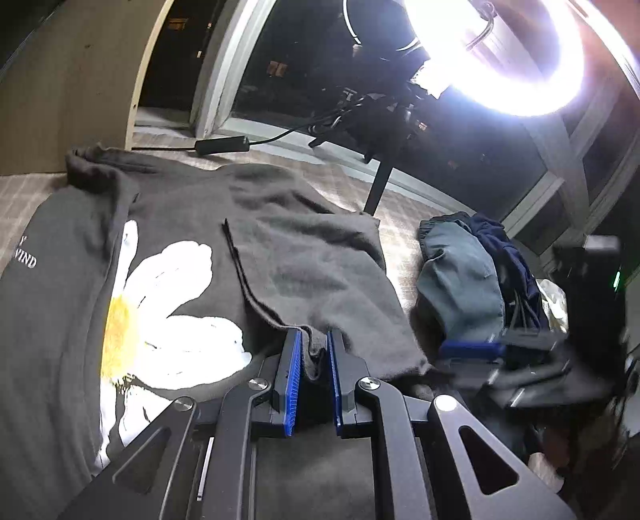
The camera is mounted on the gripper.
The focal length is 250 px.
Where along the depth axis is the sweatshirt at 199,247, counting from the camera in cm? Reply in plain English.
The camera is separated from the sweatshirt at 199,247 by 17.8 cm.

Between the surface at 186,388 and the sweatshirt at 199,247, what's the distance in cm? Reply in plain English.
A string stretched from the surface at 186,388 to the sweatshirt at 199,247 would measure 10.7 cm.

Work out how far the surface at 522,223 is from the camera's viewpoint. Report lengths in cm. Reply in plain English.
The depth of the surface at 522,223 is 60.2 cm.

Using depth, how far is the surface at 522,223 from the surface at 399,148 in cm? Reply in plain English.
From the surface at 522,223 to the surface at 399,148 it is 67.0 cm.

Of the surface at 164,342 and the surface at 289,256, which has the smaller depth? Reply in plain English.
The surface at 164,342 and the surface at 289,256 differ in depth, and the closer of them is the surface at 164,342.

Give the depth of the surface at 186,388 relative to the camera. Report lengths in cm. Reply in plain English.
Looking through the camera, the surface at 186,388 is about 12.1 cm away.

Pick the nearer of the surface at 399,148 and the surface at 458,329. Reply in plain English.
Between the surface at 399,148 and the surface at 458,329, the one that comes first in depth is the surface at 458,329.

Along the viewing direction, how far away is the surface at 493,304 in cm? Reply in plain English.
The picture puts the surface at 493,304 at a depth of 18.9 cm.

